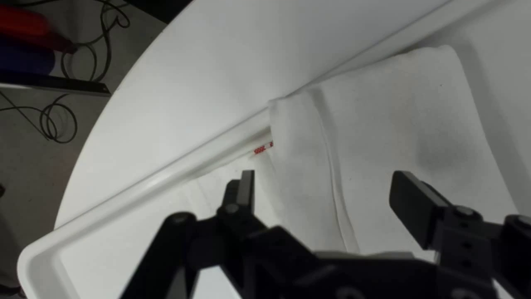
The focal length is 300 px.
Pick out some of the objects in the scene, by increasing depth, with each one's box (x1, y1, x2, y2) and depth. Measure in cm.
white plastic tray: [18, 110, 271, 299]; 31.8 cm
blue object: [0, 35, 55, 75]; 114.6 cm
black cable: [0, 0, 131, 143]; 137.8 cm

